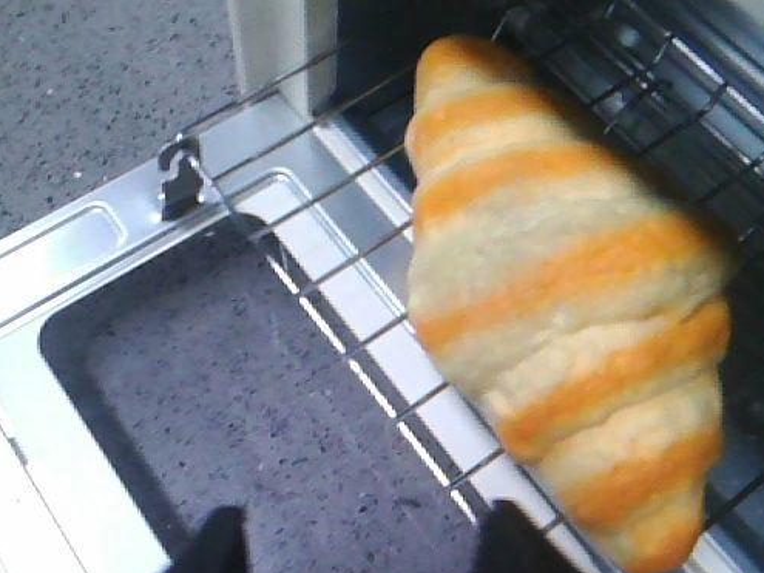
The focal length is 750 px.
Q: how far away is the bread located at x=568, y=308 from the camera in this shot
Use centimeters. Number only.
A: 17
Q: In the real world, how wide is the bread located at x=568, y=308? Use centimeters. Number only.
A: 7
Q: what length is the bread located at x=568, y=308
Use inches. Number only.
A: 4
